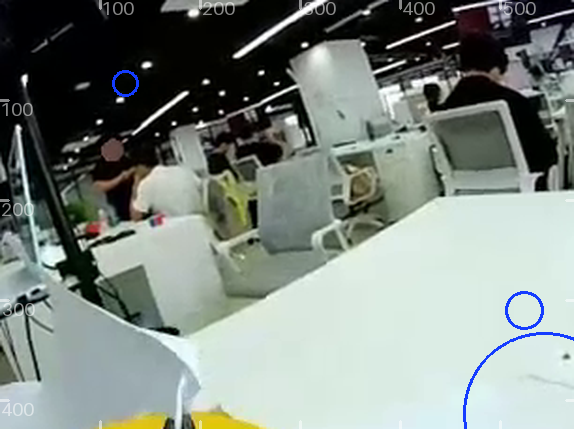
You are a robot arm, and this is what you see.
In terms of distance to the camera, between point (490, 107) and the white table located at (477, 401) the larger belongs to point (490, 107).
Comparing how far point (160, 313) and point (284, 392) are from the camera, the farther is point (160, 313).
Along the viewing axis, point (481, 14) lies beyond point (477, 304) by 1795 mm.
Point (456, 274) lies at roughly 534 mm from the camera.
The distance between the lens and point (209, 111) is 5033 mm.
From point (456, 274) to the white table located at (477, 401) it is 277 mm.
